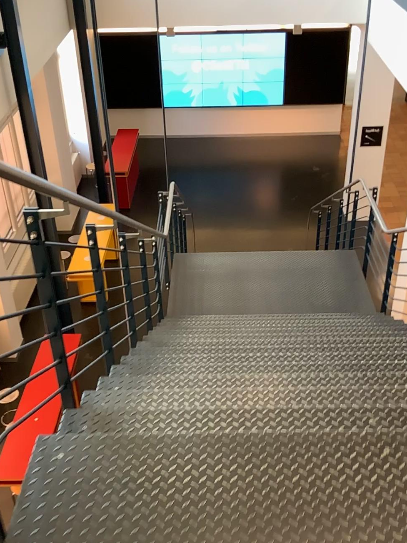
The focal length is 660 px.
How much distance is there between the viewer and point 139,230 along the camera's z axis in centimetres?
382

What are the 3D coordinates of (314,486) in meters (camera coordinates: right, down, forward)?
(0.32, 0.61, 1.87)

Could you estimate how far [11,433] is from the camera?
1.92 m

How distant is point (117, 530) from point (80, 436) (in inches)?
15.3

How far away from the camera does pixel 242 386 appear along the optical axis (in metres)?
2.86

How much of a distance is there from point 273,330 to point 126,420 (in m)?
2.70

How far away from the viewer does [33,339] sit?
2442 millimetres

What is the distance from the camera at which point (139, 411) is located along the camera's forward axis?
2.35m

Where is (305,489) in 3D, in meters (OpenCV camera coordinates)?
(0.29, 0.62, 1.86)

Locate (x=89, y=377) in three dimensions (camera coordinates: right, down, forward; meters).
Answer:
(-0.54, 0.50, 3.14)

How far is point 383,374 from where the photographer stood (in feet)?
10.3

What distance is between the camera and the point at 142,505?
1.83 meters

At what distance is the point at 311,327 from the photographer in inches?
193

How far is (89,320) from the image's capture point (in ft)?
10.9
